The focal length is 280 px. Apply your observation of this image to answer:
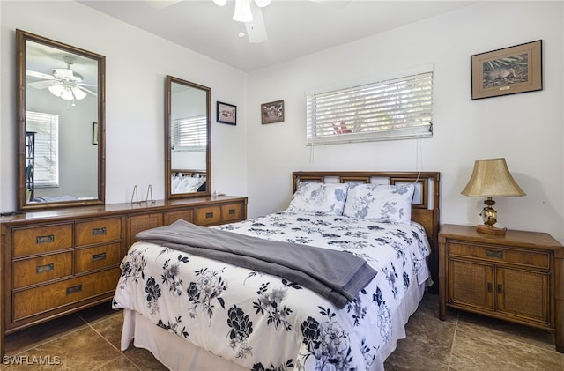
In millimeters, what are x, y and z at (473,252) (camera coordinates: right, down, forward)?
(1398, 488, 2025)

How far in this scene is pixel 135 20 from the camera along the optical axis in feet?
8.67

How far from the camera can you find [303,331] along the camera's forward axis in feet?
3.20

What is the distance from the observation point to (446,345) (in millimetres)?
1820

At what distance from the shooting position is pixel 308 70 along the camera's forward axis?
135 inches

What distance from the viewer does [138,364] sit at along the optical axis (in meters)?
1.65

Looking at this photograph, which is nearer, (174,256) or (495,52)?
(174,256)

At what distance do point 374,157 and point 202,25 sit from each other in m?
2.18

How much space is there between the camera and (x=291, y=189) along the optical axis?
3613 mm

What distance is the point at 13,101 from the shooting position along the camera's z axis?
2031 mm

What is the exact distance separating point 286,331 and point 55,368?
1.55m

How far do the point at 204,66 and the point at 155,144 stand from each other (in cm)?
121

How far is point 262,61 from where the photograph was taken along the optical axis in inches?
142

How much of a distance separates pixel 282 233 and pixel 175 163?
69.6 inches

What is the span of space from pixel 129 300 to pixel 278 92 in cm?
293

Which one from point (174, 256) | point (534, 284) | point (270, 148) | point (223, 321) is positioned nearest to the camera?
point (223, 321)

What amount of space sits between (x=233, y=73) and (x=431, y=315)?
3568mm

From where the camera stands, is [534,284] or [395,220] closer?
[534,284]

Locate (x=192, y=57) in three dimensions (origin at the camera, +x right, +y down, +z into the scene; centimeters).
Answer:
(-106, -152, 330)

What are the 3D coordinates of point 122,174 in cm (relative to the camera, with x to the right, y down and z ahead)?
(-154, -10, 268)

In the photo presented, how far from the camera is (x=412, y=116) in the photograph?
8.94 ft

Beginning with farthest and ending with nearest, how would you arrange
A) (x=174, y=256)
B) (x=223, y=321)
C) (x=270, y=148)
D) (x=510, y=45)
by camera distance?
(x=270, y=148)
(x=510, y=45)
(x=174, y=256)
(x=223, y=321)

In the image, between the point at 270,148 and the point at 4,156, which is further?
the point at 270,148
